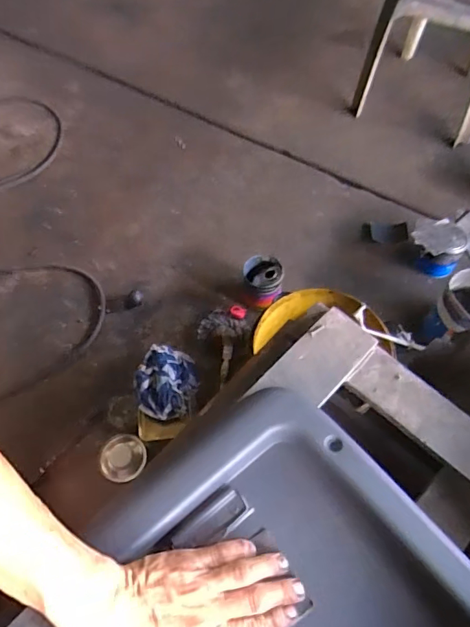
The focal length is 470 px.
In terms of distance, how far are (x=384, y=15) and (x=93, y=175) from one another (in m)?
0.989

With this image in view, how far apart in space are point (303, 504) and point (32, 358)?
105.6 cm

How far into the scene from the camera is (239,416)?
452 mm

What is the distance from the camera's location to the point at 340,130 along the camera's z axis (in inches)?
61.64

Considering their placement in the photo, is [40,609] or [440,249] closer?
[40,609]

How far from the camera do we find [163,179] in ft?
4.746

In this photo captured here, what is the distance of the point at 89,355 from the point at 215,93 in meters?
1.130

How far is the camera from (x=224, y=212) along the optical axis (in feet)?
4.466

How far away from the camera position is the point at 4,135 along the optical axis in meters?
1.576

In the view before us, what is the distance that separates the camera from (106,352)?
4.039 feet

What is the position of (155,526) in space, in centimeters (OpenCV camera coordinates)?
(-6.7, 18.1, 39.6)

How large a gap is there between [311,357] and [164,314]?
0.814 meters

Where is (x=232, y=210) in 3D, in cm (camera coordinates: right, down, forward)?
(-0.7, -30.1, 136.6)

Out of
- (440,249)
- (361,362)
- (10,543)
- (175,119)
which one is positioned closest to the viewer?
(10,543)

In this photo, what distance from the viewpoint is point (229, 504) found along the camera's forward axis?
423 mm

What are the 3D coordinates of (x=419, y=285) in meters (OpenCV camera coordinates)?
(0.525, -0.078, 1.323)

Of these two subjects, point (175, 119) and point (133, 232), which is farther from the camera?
point (175, 119)

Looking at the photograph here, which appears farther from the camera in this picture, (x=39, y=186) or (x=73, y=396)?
(x=39, y=186)

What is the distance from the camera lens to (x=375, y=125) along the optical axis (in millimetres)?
1577

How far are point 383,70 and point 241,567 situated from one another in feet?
6.292

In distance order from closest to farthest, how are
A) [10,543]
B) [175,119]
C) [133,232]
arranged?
[10,543] → [133,232] → [175,119]

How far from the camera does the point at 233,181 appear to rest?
1.435 metres

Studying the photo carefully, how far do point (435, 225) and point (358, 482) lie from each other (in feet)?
3.289
